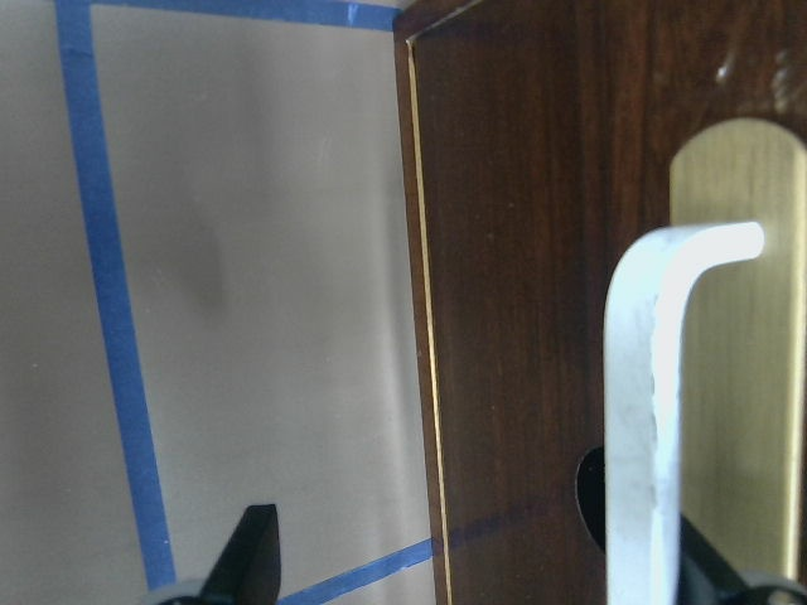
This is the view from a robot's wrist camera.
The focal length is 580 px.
The alignment correction needed for the handle at pixel (x=650, y=417) in the gripper's frame is 0.037 m right and 0.039 m up.
